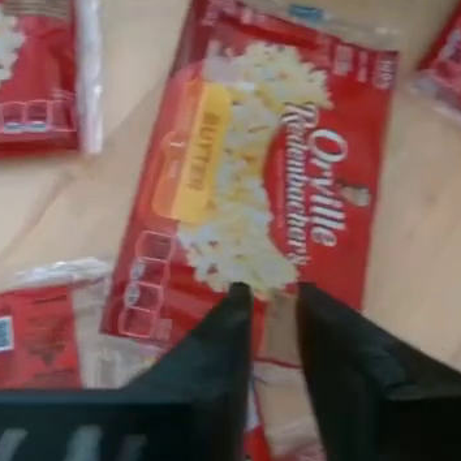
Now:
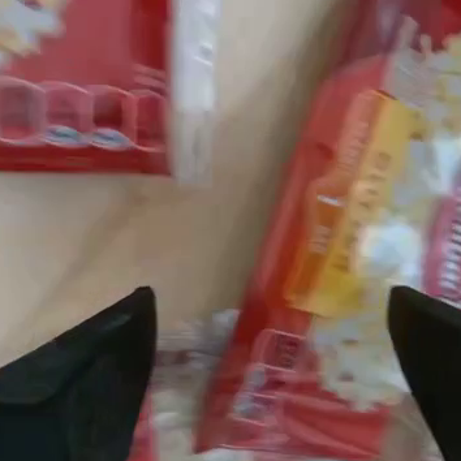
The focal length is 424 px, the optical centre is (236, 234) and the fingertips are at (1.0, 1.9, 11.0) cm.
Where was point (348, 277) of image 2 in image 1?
[200, 193]
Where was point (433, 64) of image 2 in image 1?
[237, 62]
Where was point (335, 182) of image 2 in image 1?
[178, 133]
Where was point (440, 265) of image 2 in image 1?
[283, 188]
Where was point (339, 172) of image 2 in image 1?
[181, 127]
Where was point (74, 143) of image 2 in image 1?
[17, 131]
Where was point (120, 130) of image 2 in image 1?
[43, 121]
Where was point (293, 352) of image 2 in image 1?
[166, 248]
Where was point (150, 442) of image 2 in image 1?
[72, 322]
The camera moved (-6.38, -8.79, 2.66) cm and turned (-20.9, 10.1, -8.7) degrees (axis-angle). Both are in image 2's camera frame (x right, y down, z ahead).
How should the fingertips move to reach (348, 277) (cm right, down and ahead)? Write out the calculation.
In image 1: (200, 193)
Lens distortion: small
Corrected for the turn = (200, 193) rotated by (20.9, -10.1, 8.7) degrees = (134, 7)
Disparity in y = 7 − 277 = -270 px
Pixels from centre = 7 − 234 = -227 px
Depth = (focal length × move down − pixels from centre × move ahead) / disparity = (424 × (-8.79) − (-227) × 2.66) / (-270) = (-3726.96 − (-603.82)) / (-270) = -3123.14 / (-270) = 11.6 cm
Right of the camera = (x − centre x) × depth / focal length = (348 − 236) × 11.6 / 424 = 3.1 cm
Down from the camera = (y − centre y) × depth / focal length = (277 − 234) × 11.6 / 424 = 1.2 cm
Offset = (right, down, depth) − fingertips = (3.1, 1.2, 11.6) − (1.0, 1.9, 11.0) = (2.1, -0.7, 0.6) cm
Between the fingers? maybe
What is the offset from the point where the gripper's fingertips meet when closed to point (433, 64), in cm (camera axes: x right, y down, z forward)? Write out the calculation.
In image 1: (237, 62)
Lens distortion: small
Corrected for the turn = (237, 62) rotated by (20.9, -10.1, 8.7) degrees = (199, -168)
Disparity in x = 199 − 433 = -234 px
Pixels from centre = 199 − 236 = -37 px
Depth = (focal length × move right − pixels from centre × move ahead) / disparity = (424 × (-6.38) − (-37) × 2.66) / (-234) = (-2705.12 − (-98.42)) / (-234) = -2606.7 / (-234) = 11.1 cm
Right of the camera = (x − centre x) × depth / focal length = (433 − 236) × 11.1 / 424 = 5.2 cm
Down from the camera = (y − centre y) × depth / focal length = (64 − 234) × 11.1 / 424 = -4.5 cm
Offset = (right, down, depth) − fingertips = (5.2, -4.5, 11.1) − (1.0, 1.9, 11.0) = (4.2, -6.4, 0.1) cm
Between the fingers? no
